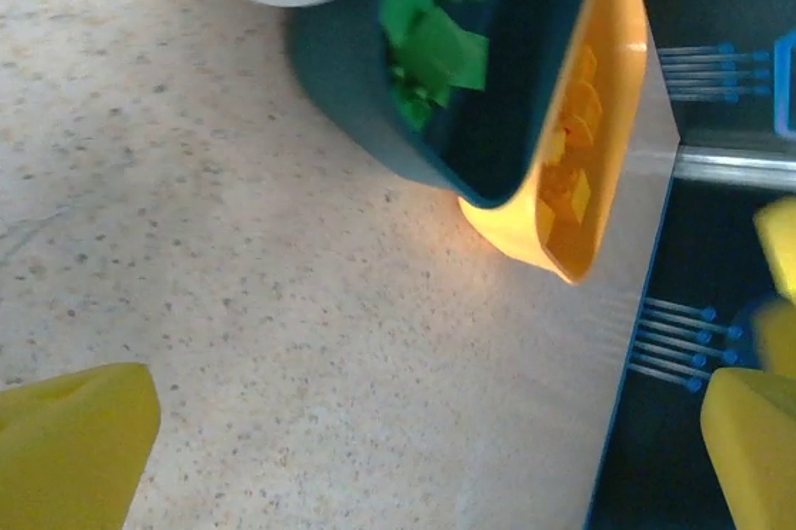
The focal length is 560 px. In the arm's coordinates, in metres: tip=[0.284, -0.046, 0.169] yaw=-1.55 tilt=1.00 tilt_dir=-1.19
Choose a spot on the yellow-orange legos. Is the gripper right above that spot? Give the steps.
Yellow-orange legos: pixel (581, 120)
Spot straight below the gripper: (38, 246)
Gap right in the picture ≈ 0.365 m
Gap up in the picture ≈ 0.030 m
Picture right, in the arm's axes = (cos(yaw), sin(yaw)) = (cos(-1.55), sin(-1.55)) = (0.021, -1.000)
Picture up, in the arm's axes = (-sin(yaw), cos(yaw)) = (1.000, 0.021)
Move = gap right × picture right + gap up × picture up = 0.365 × (0.021, -1.000) + 0.030 × (1.000, 0.021) = (0.038, -0.364) m
Goal = tip + move = (0.284, -0.046) + (0.038, -0.364) = (0.322, -0.410) m
Length of the move = √(0.038² + (-0.364)²) = 0.366 m
Lined up (within 0.02 m)? 0.366 ≥ 0.02, so no
